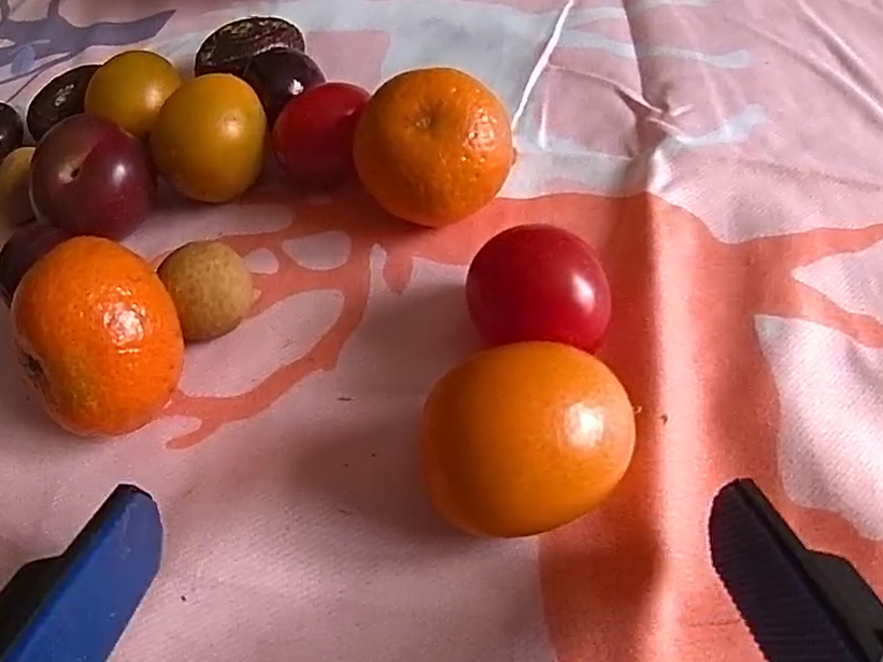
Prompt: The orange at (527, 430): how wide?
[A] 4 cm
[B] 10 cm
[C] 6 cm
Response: [A] 4 cm

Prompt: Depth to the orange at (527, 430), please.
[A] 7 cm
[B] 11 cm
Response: [B] 11 cm

